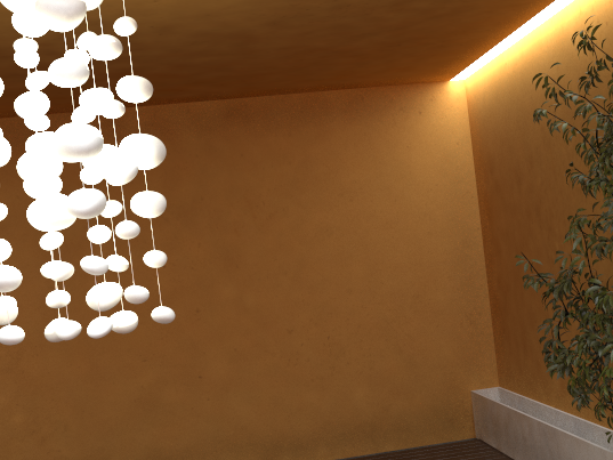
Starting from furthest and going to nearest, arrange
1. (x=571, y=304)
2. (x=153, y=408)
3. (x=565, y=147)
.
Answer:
(x=153, y=408) > (x=565, y=147) > (x=571, y=304)

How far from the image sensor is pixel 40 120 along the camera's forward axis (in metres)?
3.46

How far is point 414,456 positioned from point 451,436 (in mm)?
571

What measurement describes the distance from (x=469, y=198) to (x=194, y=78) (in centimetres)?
258

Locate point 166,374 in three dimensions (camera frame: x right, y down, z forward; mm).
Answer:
(-1106, 1151, 8110)

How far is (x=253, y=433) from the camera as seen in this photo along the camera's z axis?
8162 millimetres

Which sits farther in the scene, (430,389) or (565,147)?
(430,389)

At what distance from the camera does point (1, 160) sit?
3.17m

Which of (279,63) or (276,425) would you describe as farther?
(276,425)

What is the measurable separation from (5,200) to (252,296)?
6.64ft

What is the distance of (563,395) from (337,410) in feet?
6.90

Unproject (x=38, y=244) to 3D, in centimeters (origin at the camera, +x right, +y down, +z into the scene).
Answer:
(-206, 12, 805)

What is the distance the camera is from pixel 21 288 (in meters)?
8.03

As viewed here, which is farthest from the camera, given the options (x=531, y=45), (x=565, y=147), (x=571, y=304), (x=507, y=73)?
(x=507, y=73)

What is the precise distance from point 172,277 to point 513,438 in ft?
9.66

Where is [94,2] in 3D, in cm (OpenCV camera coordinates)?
(-74, -80, 370)

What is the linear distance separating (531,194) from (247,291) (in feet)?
8.11

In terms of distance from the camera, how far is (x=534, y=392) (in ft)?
24.4

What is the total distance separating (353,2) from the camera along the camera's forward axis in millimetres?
5517

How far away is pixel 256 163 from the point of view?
8.25 m

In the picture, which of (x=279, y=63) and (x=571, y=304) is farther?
(x=279, y=63)

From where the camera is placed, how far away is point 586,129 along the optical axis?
541 centimetres

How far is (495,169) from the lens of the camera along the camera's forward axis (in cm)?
784
